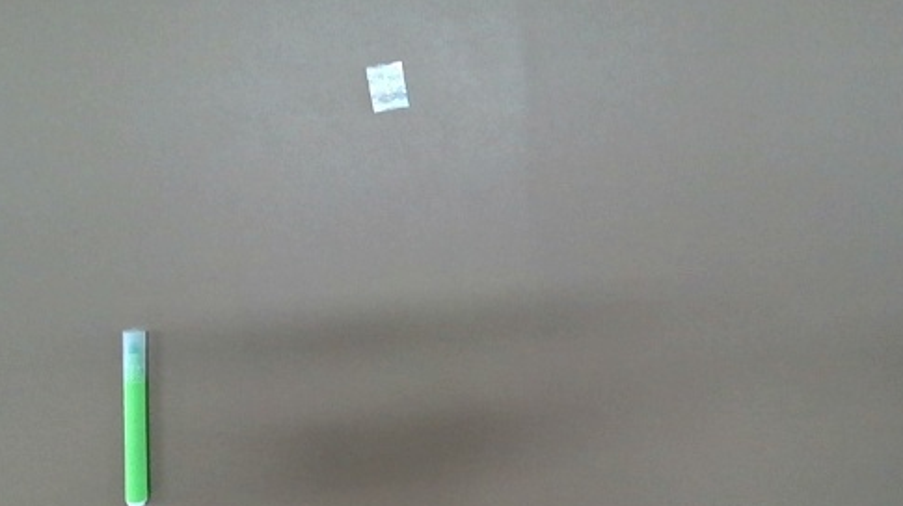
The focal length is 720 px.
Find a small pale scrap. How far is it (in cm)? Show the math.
Position in the image: (386, 77)
Edges: (383, 63), (391, 109)
Span in the image = √((391 - 383)² + (109 - 63)²) = 47 px
Real span ≈ 3.0 cm
Depth = focal length × real span / span in the image = 720 × 3.0 / 47 = 46.0 cm
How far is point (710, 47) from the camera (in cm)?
47.6
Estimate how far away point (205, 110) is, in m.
0.480
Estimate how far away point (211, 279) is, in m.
0.503
